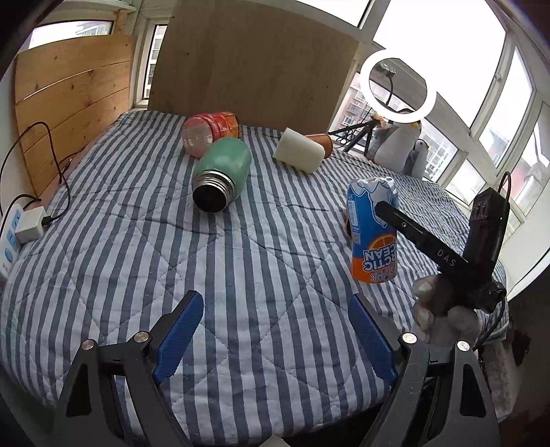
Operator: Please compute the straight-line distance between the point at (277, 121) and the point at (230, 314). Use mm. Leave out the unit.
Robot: 552
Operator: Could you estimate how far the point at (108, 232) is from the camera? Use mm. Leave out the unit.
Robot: 199
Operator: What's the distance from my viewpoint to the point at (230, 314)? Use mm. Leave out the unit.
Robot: 195
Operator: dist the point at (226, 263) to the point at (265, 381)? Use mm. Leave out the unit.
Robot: 134
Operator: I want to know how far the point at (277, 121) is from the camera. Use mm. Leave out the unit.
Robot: 560
